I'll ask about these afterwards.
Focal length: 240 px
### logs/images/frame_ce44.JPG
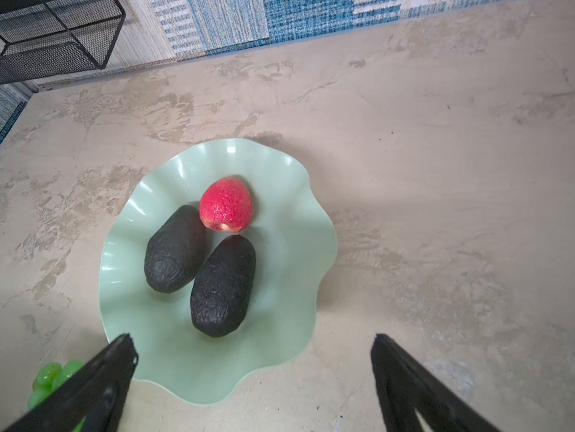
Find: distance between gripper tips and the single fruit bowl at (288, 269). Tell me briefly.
The gap is 6.0 inches.

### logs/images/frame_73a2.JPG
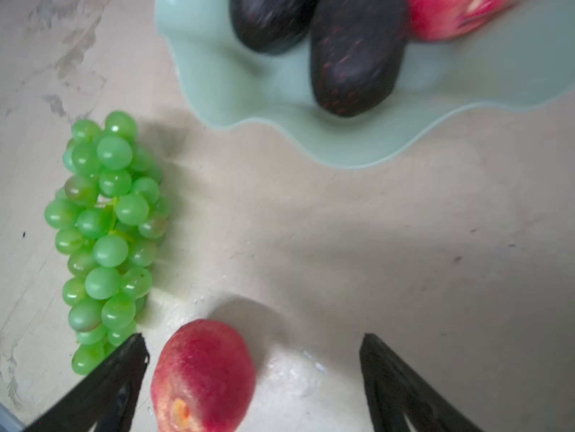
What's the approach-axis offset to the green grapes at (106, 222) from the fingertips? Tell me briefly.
Around 3.1 inches forward.

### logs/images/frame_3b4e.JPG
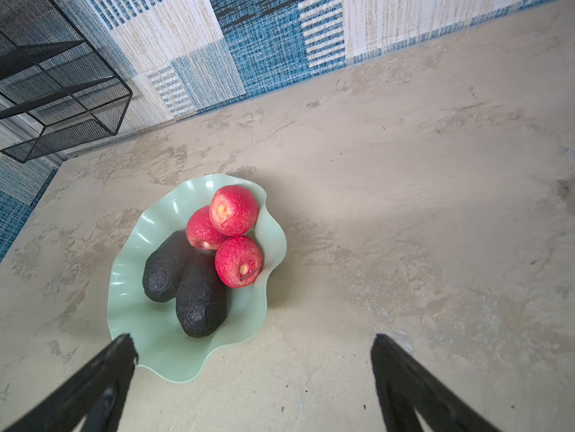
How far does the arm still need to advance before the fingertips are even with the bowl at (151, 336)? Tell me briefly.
Approximately 4.9 inches.

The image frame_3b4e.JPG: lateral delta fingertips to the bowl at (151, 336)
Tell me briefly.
4.4 inches left or so.

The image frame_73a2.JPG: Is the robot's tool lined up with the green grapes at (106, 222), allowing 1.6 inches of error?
no

